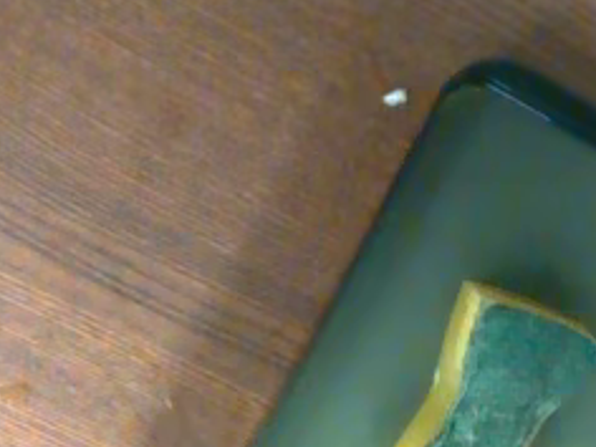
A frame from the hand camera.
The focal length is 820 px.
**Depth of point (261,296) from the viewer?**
It's roughly 34.4 cm from the lens.

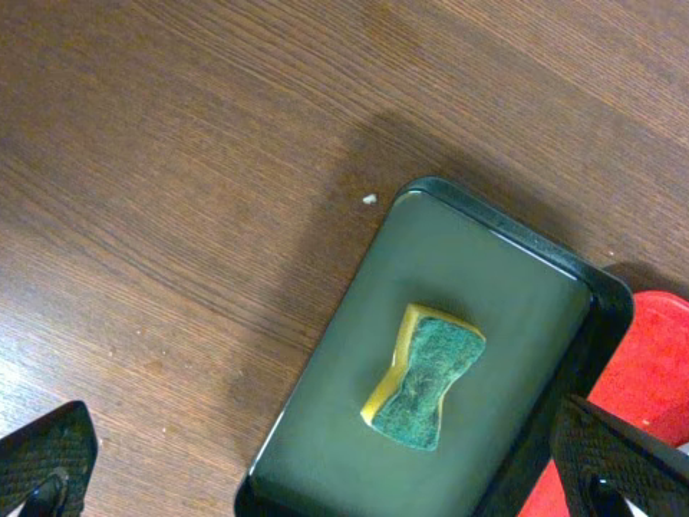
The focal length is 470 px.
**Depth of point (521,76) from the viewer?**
It's roughly 34.3 cm from the lens.

